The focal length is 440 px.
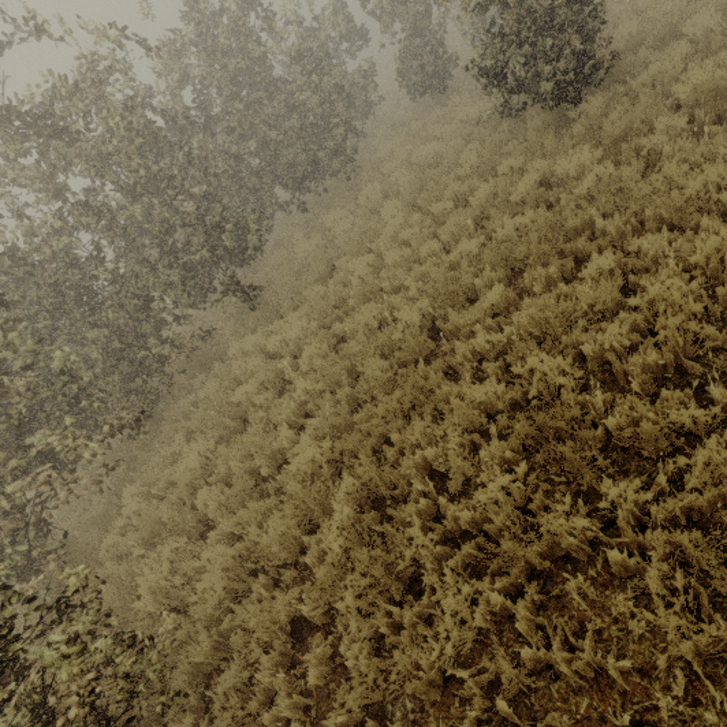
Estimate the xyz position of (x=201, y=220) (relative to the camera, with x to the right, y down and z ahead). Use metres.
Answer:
(-3.47, -3.07, 9.64)

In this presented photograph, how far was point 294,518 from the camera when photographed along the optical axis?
5202 millimetres

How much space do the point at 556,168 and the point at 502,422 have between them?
462 cm

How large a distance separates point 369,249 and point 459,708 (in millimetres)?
8971

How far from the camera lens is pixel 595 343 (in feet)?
15.9

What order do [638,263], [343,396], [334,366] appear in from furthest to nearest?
1. [334,366]
2. [343,396]
3. [638,263]

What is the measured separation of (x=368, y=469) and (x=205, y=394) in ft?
16.7

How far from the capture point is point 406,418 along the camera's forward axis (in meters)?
5.96

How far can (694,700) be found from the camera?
105 inches

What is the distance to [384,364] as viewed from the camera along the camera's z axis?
20.2 feet

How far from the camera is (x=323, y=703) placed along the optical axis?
401 centimetres

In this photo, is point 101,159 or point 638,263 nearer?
point 638,263

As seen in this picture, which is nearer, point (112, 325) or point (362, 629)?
point (362, 629)

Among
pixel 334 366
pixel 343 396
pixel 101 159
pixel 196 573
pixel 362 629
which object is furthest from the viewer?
pixel 101 159

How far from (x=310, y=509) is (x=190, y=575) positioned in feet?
6.20

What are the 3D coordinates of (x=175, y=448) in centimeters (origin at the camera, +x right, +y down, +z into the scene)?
(-349, 160, 833)

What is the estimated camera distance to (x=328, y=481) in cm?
539

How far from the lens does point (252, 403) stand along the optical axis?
8.26 m

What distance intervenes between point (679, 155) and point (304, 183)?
1068 centimetres

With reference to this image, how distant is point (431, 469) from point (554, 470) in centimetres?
158

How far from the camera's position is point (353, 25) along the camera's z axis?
14852 mm

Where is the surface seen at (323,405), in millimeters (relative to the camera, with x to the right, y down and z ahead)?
(-613, 650, 6797)
